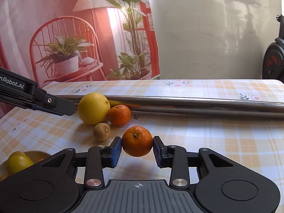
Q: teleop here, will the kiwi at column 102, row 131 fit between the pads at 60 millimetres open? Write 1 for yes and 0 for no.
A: 1
